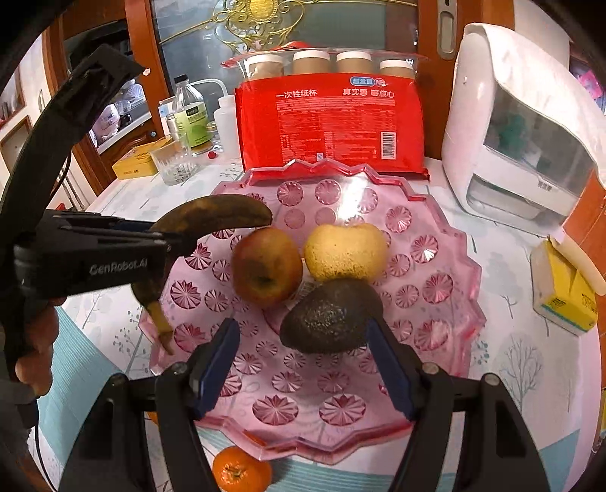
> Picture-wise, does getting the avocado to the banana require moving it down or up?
up
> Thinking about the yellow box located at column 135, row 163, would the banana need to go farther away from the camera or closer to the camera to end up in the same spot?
farther
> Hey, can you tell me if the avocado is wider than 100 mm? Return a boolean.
false
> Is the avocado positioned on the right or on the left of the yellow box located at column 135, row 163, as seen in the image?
right
